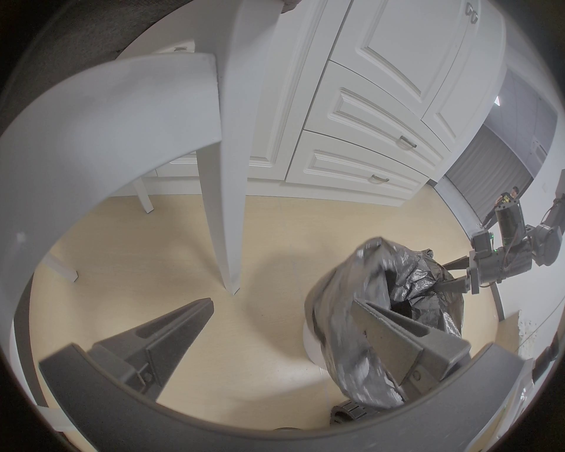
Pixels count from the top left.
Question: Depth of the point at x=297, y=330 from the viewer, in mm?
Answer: 318 mm.

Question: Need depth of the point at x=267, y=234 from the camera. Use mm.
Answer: 461 mm.

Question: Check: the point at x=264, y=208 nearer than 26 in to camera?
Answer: Yes.

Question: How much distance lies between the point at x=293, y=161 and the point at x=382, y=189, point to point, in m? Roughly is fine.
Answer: 0.46 m.

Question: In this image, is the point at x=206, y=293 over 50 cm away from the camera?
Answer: No.

